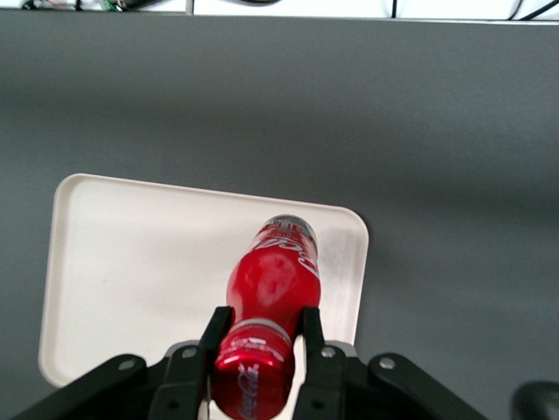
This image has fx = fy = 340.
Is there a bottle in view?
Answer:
Yes
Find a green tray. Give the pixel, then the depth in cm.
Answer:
Can't see any green tray
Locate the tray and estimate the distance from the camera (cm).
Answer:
(131, 262), 40 cm
